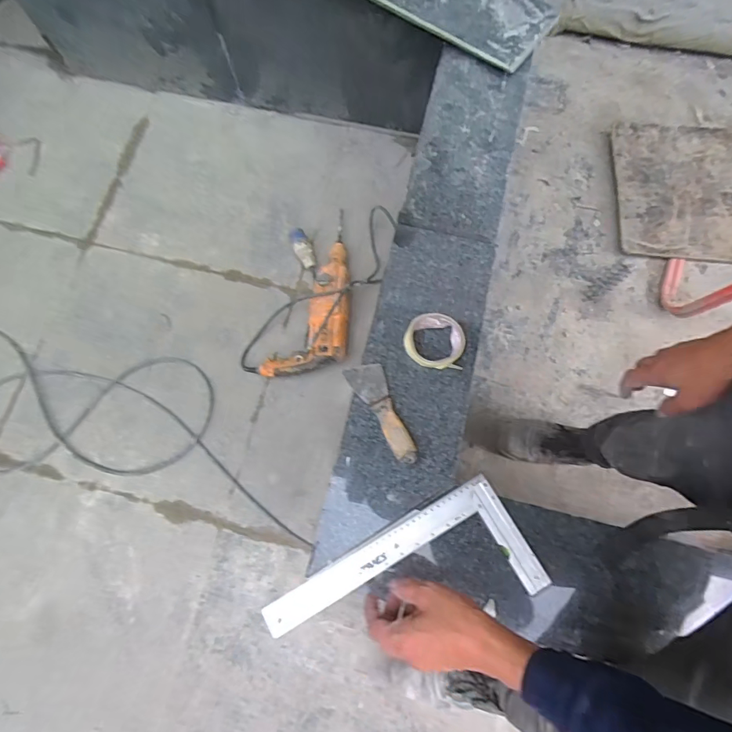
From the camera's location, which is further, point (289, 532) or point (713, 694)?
point (289, 532)

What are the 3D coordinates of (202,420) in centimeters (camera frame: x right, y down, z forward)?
(-40.7, 13.7, 113.0)

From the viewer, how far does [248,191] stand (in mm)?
1324

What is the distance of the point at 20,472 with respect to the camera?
109.9 centimetres

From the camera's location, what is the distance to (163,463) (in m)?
1.103

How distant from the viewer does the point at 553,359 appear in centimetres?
136.1

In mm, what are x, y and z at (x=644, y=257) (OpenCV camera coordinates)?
(888, -345, 1448)

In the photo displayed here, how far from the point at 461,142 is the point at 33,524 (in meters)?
1.260

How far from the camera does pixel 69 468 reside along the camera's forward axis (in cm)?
109.6

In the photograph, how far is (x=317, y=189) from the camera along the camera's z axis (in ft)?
4.326

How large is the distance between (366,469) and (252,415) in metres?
0.532

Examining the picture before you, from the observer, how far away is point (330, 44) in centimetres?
115.2

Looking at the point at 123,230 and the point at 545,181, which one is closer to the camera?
the point at 123,230

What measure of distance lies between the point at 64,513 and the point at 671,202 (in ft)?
6.477

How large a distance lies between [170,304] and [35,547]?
66.0 cm

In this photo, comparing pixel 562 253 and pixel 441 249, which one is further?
pixel 562 253

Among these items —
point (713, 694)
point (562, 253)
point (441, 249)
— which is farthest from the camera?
point (562, 253)

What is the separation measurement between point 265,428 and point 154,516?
32.6cm

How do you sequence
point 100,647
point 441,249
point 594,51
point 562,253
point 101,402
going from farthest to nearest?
1. point 594,51
2. point 562,253
3. point 101,402
4. point 100,647
5. point 441,249

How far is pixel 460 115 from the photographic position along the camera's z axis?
0.868m

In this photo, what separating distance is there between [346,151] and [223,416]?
2.780 ft

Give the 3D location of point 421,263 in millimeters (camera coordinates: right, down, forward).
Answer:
(95, -175, 774)

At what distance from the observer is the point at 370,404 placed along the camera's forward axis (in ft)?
2.272
